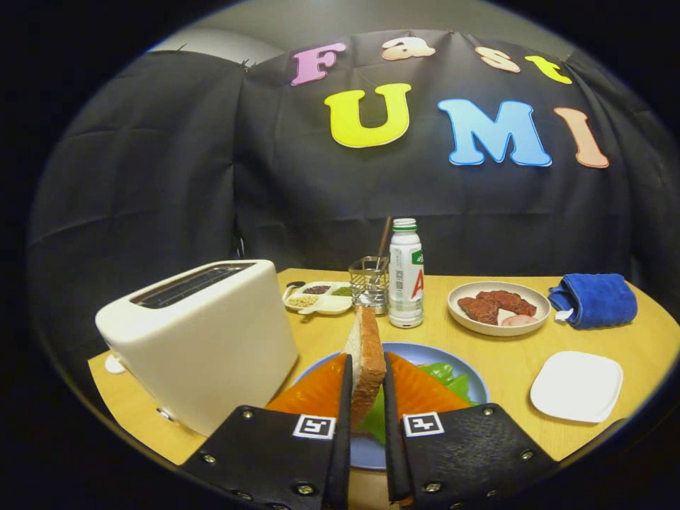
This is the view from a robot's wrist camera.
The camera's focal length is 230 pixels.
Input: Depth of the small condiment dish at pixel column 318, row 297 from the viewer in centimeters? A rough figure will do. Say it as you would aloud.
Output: fifty-three centimetres
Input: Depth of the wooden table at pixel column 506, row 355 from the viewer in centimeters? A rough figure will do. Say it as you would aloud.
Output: twenty-four centimetres
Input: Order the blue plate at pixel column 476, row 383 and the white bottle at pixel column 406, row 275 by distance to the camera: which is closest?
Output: the blue plate
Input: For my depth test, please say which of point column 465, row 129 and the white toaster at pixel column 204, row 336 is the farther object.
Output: point column 465, row 129
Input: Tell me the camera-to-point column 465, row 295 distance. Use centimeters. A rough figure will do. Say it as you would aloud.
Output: forty-five centimetres
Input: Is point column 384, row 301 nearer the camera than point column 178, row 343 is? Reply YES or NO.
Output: NO
